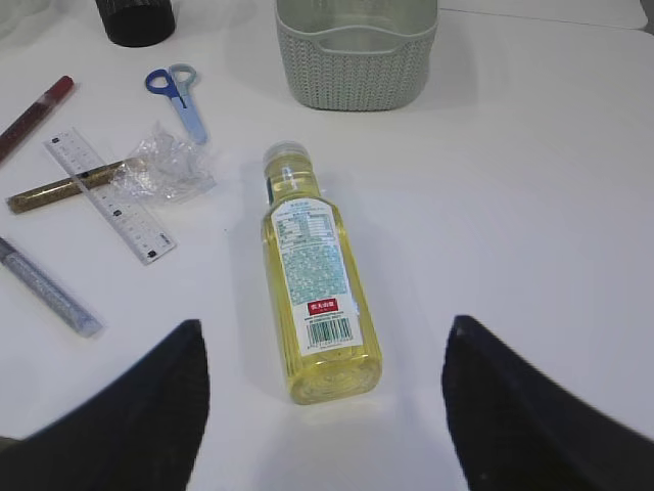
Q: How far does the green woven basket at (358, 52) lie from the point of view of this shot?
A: 443 millimetres
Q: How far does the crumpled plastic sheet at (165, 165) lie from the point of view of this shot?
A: 449 millimetres
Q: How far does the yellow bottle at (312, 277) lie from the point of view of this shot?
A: 314 millimetres
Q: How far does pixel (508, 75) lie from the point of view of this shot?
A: 552 millimetres
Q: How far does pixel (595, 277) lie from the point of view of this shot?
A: 392 millimetres
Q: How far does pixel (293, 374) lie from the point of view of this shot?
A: 284 millimetres
